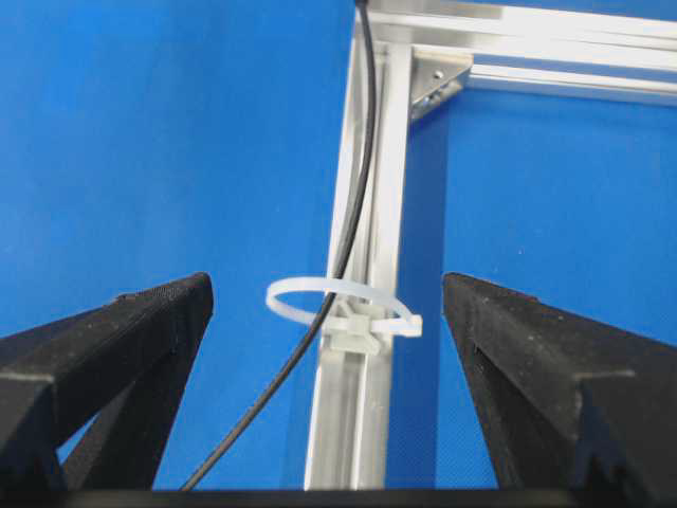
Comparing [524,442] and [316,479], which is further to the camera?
[316,479]

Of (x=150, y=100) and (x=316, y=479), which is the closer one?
(x=316, y=479)

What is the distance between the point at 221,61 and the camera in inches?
14.06

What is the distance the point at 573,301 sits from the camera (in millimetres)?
307

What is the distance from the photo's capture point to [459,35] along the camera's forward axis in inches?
13.17

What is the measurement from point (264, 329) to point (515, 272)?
0.116m

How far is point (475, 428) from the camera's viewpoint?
0.284 metres

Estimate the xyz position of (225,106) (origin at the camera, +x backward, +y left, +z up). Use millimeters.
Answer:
(-346, 54, 79)

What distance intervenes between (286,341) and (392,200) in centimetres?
7.7

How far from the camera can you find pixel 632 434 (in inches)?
2.84

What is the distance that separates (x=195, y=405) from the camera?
28.6cm

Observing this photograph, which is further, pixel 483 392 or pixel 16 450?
pixel 483 392

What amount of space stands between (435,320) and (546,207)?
0.079 metres

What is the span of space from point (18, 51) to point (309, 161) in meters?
0.167

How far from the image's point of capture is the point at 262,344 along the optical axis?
11.69 inches

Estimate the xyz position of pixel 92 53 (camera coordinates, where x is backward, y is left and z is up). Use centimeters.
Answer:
(-35.8, 12.6, 11.0)

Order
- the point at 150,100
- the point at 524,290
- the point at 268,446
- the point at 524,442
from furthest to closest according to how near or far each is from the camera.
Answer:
1. the point at 150,100
2. the point at 524,290
3. the point at 268,446
4. the point at 524,442

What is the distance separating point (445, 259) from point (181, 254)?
0.395 ft

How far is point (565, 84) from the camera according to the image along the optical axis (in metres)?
0.343

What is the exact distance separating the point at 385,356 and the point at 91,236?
149 millimetres

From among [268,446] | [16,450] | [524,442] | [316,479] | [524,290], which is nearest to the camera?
[16,450]

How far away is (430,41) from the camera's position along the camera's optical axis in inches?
13.26

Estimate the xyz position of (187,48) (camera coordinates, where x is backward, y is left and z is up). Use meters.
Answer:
(-0.360, 0.077, 0.113)
